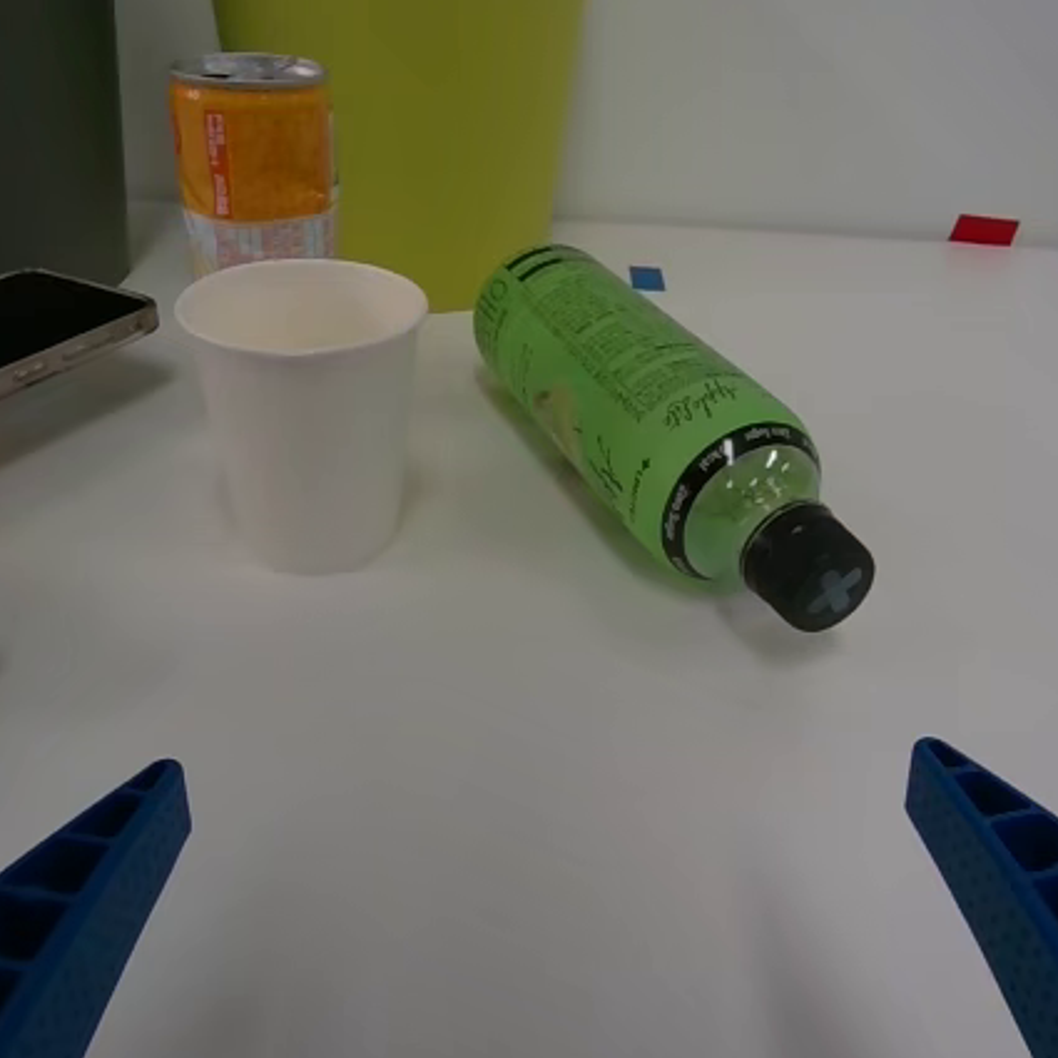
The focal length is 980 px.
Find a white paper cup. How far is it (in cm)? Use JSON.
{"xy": [304, 404], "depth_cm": 26.8}
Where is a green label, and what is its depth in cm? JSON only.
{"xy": [643, 399], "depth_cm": 30.6}
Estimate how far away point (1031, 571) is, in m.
0.341
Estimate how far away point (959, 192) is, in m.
0.647
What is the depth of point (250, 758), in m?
0.248
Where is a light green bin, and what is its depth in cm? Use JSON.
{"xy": [392, 21], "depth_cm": 41.1}
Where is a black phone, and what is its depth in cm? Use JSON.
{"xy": [33, 334], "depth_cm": 35.2}
